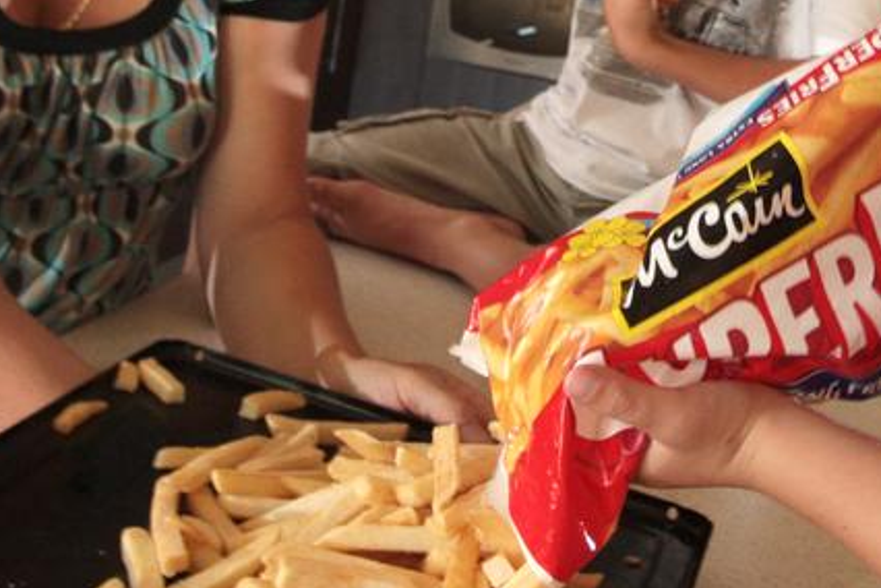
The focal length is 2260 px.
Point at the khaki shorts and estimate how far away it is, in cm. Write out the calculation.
Pixel: (456, 166)
Endpoints: (313, 133), (606, 201)
Apparent span = √((606 − 313)² + (201 − 133)²) = 301 px
Real span ≈ 25.6 cm
Depth = focal length × real span ÷ apparent span = 2260 × 25.6 ÷ 301 = 192.2 cm
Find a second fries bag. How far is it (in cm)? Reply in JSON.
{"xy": [813, 247], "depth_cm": 93.3}
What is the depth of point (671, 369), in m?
0.931
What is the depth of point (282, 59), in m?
1.429
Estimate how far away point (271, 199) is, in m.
1.436
